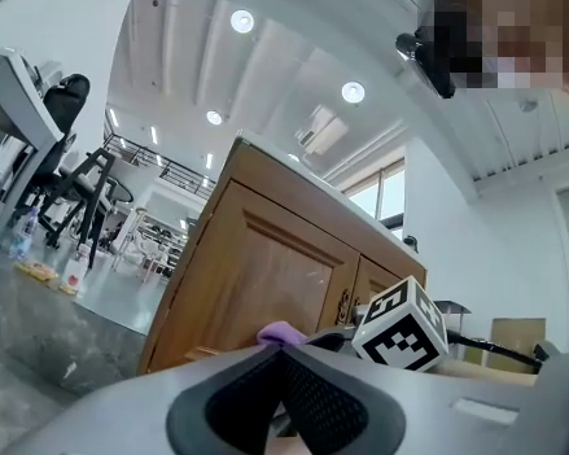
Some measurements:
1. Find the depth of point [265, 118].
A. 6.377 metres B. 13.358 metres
A
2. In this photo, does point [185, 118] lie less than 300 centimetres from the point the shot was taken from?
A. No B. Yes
A
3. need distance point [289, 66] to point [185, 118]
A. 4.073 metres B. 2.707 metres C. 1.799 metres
A
